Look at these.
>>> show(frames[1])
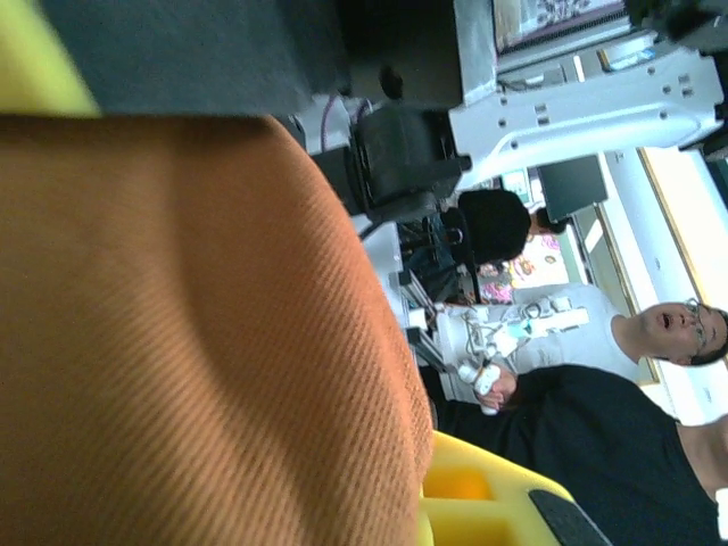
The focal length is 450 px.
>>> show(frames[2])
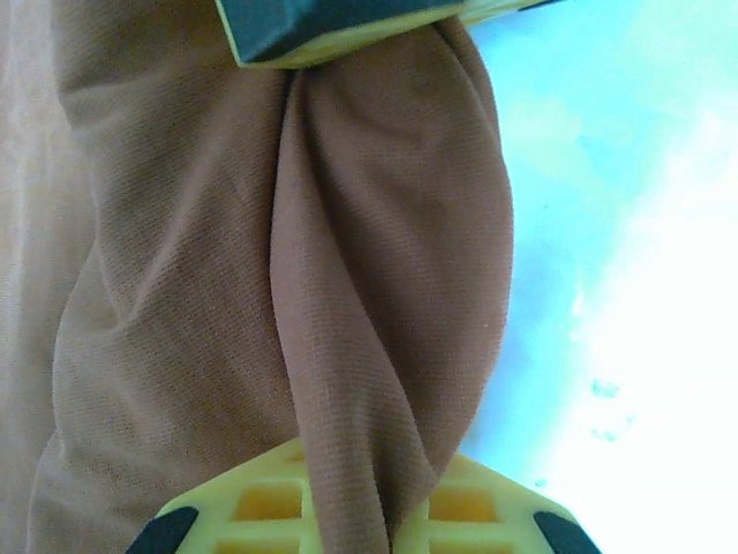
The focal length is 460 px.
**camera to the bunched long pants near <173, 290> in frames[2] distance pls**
4.0in

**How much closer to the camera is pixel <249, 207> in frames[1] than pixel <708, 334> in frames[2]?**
1.4in

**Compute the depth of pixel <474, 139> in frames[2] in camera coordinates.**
3.5in

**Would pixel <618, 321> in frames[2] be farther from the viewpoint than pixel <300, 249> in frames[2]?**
yes

